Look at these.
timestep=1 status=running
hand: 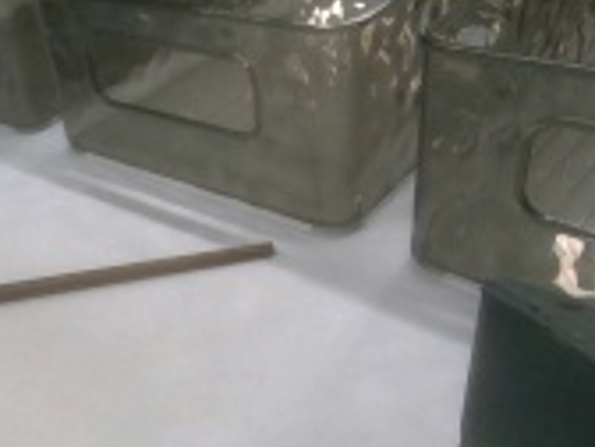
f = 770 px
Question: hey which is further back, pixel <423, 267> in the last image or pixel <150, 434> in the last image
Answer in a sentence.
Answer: Comparing how far pixel <423, 267> in the last image and pixel <150, 434> in the last image are from the camera, the farther is pixel <423, 267> in the last image.

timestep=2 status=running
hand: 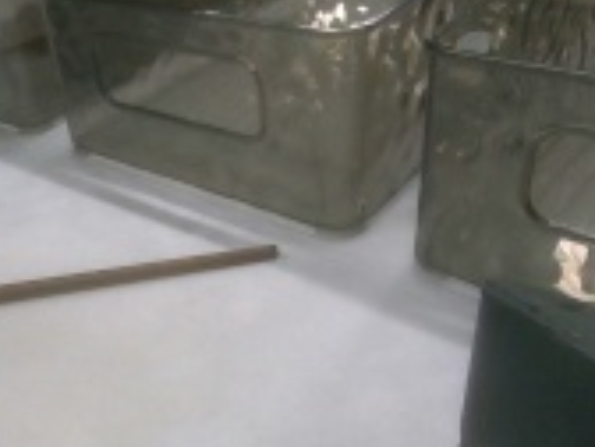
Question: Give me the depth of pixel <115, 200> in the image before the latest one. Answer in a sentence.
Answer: The camera depth at pixel <115, 200> in the image before the latest one is 31.2 cm.

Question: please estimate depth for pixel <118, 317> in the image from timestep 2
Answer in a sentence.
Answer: The distance from the camera to pixel <118, 317> in the image from timestep 2 is 25.3 cm.

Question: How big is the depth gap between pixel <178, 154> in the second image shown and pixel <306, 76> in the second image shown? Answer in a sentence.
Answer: Relative to the camera, pixel <178, 154> in the second image shown is deeper than pixel <306, 76> in the second image shown by 5.4 cm.

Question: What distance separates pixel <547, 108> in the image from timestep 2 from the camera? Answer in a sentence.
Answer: The image puts pixel <547, 108> in the image from timestep 2 at a depth of 21.7 cm.

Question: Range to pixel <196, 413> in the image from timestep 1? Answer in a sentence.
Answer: The image puts pixel <196, 413> in the image from timestep 1 at a depth of 21.6 cm.

